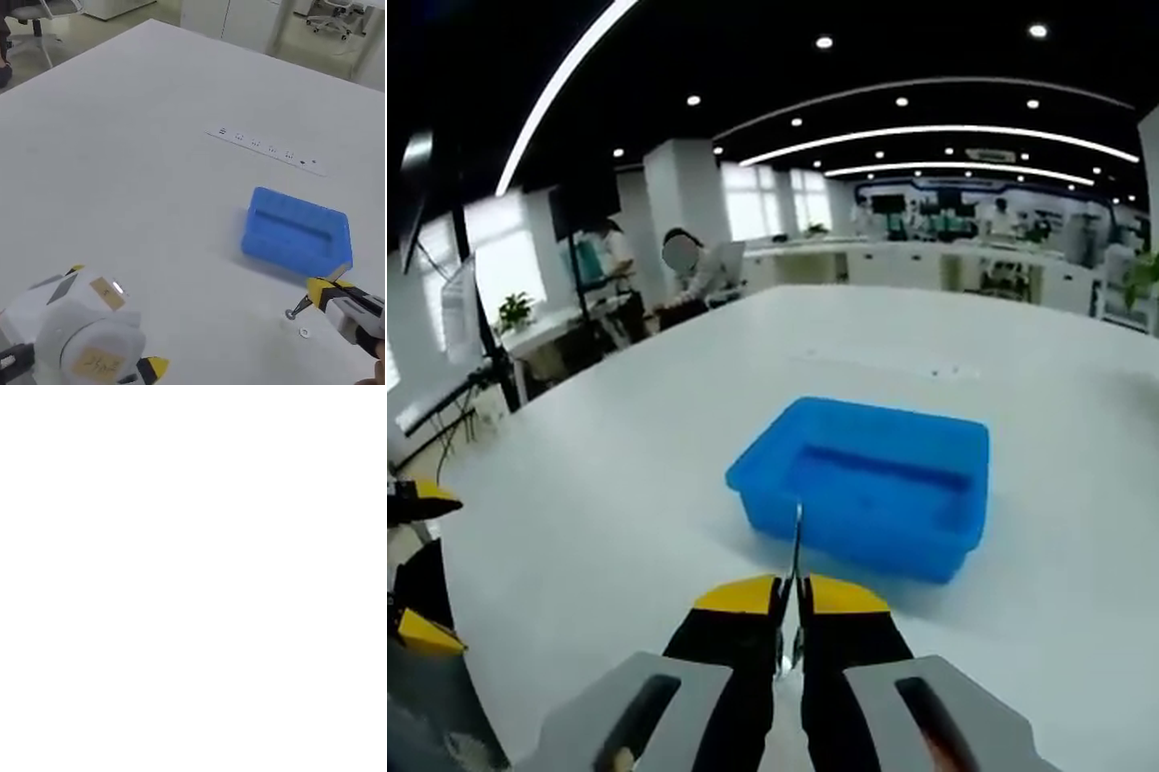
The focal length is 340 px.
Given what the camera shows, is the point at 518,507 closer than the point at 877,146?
Yes

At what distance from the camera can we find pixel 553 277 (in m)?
3.706

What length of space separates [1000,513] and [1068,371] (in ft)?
1.138

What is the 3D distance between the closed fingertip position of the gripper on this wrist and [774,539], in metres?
0.116

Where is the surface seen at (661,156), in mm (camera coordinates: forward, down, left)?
(3417, -2914, 1427)

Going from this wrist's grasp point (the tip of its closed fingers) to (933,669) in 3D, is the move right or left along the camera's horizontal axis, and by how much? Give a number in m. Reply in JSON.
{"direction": "right", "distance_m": 0.021}

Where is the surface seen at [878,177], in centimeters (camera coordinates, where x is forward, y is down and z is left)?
(513.4, -383.0, -184.0)

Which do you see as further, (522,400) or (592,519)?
(522,400)

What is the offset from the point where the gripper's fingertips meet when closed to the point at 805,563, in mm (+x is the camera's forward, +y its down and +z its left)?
(85, 47, -12)

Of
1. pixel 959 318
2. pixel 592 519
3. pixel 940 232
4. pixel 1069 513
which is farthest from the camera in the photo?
pixel 940 232

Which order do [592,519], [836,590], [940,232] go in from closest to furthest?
[836,590] < [592,519] < [940,232]

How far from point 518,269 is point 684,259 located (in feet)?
9.906

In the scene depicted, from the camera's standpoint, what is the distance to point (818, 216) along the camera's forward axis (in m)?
5.677

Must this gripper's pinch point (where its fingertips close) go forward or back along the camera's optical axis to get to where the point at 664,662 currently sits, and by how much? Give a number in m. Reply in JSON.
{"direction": "back", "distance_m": 0.072}

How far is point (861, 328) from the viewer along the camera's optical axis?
0.624 metres

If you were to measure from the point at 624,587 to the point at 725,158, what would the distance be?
6198 millimetres

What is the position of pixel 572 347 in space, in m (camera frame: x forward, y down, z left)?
(2.270, -0.313, 1.526)

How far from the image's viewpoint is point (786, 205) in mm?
5620

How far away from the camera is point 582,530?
25.6 cm

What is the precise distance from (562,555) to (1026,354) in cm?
65.8

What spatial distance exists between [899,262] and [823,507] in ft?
8.445

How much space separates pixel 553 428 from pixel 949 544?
1.755 ft

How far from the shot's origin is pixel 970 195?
435.3 centimetres

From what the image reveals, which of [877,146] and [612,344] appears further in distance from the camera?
[877,146]

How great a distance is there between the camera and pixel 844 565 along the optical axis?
19.8 cm

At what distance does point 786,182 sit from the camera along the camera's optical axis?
5488 mm

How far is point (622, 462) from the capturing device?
0.346 m
